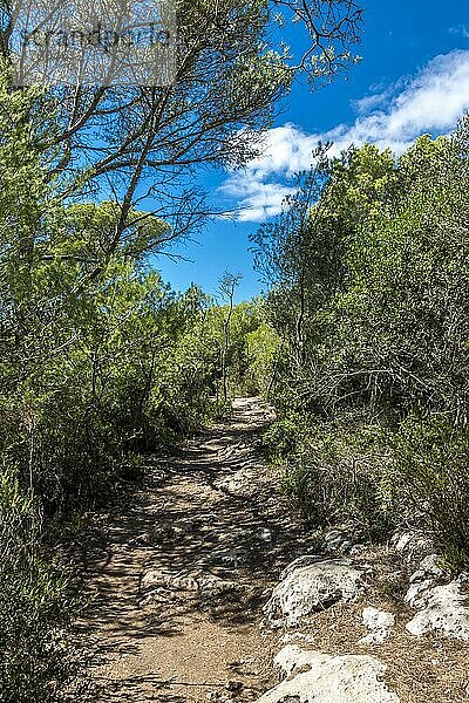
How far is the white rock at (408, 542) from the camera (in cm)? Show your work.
Edges: (390, 542), (432, 545)
True span ≈ 34.4 cm
Span in pixels = sqrt((432 - 390)^2 + (545 - 542)^2) = 42 px
Focal length ≈ 610 px
Depth = focal length * true span / span in pixels = 610 * 34.4 / 42 = 499.6 cm
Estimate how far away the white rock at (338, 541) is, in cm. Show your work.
Edges: (323, 542), (351, 542)
True span ≈ 25.5 cm
Span in pixels = 351 - 323 = 28 px
Depth = focal length * true span / span in pixels = 610 * 25.5 / 28 = 555.5 cm
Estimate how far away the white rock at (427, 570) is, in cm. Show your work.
Edges: (410, 577), (445, 577)
True span ≈ 25.0 cm
Span in pixels = 445 - 410 = 35 px
Depth = focal length * true span / span in pixels = 610 * 25.0 / 35 = 435.7 cm
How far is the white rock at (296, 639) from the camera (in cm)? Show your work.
Edges: (279, 638), (314, 638)
True span ≈ 24.3 cm
Span in pixels = 314 - 279 = 35 px
Depth = focal length * true span / span in pixels = 610 * 24.3 / 35 = 423.5 cm
